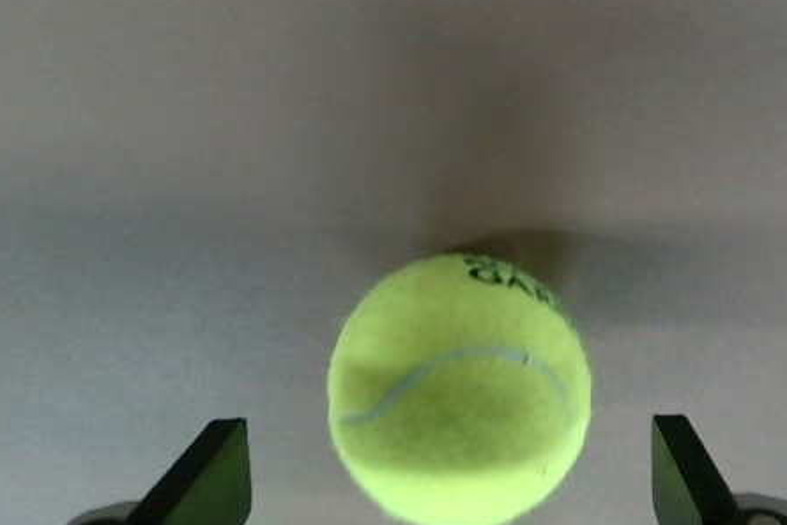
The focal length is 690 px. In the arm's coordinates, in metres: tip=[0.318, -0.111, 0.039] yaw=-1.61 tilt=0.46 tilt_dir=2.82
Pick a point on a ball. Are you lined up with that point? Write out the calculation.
Ball: pixel (460, 389)
Going straight down, the gripper lands at: (451, 428)
Gap right in the image: about 0.004 m
Gap up in the image: about 0.023 m
Image right, in the arm's axes = (cos(yaw), sin(yaw)) = (cos(-1.61), sin(-1.61)) = (-0.039, -0.999)
Image up, in the arm's axes = (-sin(yaw), cos(yaw)) = (0.999, -0.039)
Move = gap right * image right + gap up * image up = 0.004 * (-0.039, -0.999) + 0.023 * (0.999, -0.039) = (0.023, -0.005) m
Goal = tip + move = (0.318, -0.111) + (0.023, -0.005) = (0.341, -0.116) m
Length of the move = sqrt(0.023^2 + (-0.005)^2) = 0.024 m
Lined up (within 0.02 m)? 0.024 >= 0.02, so no
